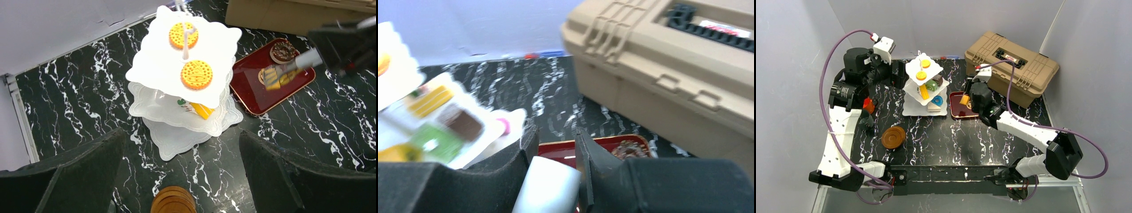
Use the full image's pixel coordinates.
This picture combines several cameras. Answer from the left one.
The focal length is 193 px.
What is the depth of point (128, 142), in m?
0.525
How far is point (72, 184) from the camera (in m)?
0.080
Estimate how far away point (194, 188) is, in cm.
49.1
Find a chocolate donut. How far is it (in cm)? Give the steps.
Location: (283, 52)
Opposite edges: (274, 61), (290, 43)
Size in pixels = sqrt((290 - 274)^2 + (61 - 43)^2) = 24 px
Real size: about 7.1 cm
Depth = focal length * real size / size in pixels = 193 * 7.1 / 24 = 57.1 cm
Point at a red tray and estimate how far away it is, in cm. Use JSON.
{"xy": [255, 95], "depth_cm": 55.5}
